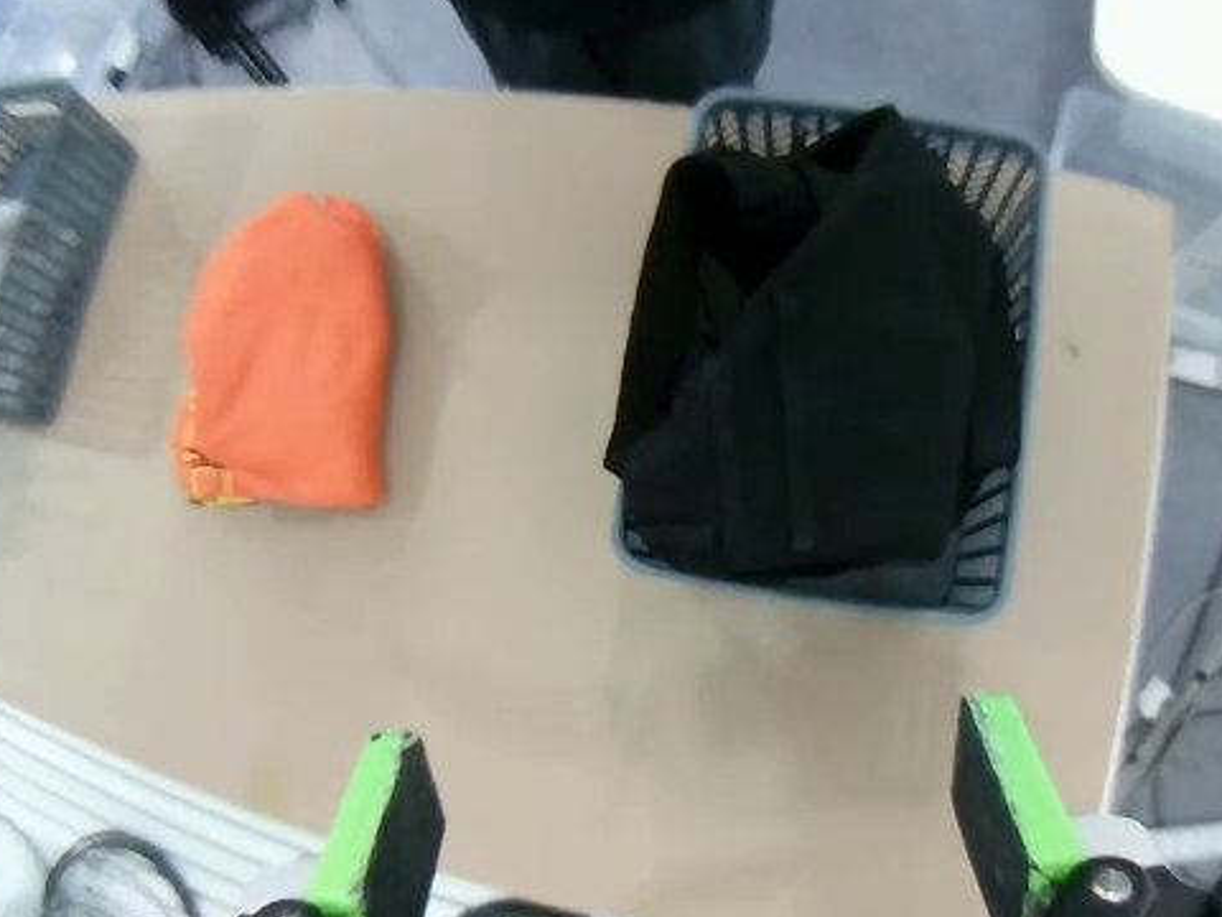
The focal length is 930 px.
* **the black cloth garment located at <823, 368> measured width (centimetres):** 22
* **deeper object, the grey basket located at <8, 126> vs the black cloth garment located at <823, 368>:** grey basket
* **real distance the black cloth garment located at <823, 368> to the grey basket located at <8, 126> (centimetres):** 87
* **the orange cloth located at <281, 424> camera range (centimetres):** 61
